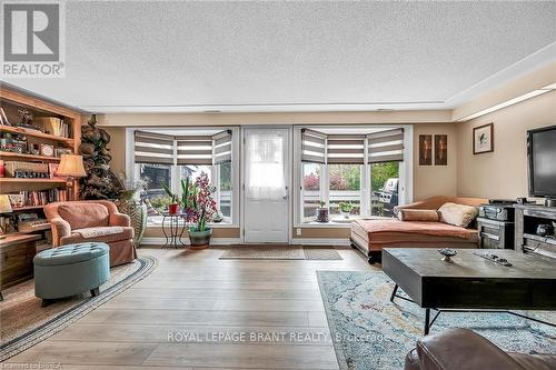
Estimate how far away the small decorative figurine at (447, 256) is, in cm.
219.6
